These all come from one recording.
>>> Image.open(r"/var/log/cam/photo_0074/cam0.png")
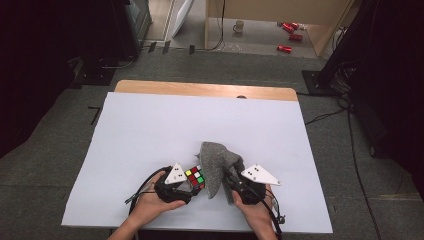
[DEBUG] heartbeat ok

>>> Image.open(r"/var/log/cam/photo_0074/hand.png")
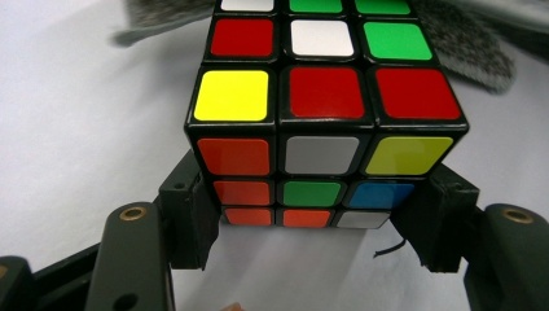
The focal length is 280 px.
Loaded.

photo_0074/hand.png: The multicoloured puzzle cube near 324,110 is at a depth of 5.5 centimeters.
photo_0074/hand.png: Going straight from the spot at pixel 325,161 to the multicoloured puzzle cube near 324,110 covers 1.4 centimeters.
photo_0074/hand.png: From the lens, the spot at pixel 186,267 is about 7.0 centimeters away.
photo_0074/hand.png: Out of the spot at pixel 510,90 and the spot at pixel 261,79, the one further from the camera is the spot at pixel 510,90.
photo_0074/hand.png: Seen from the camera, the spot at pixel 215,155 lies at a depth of 6.3 centimeters.
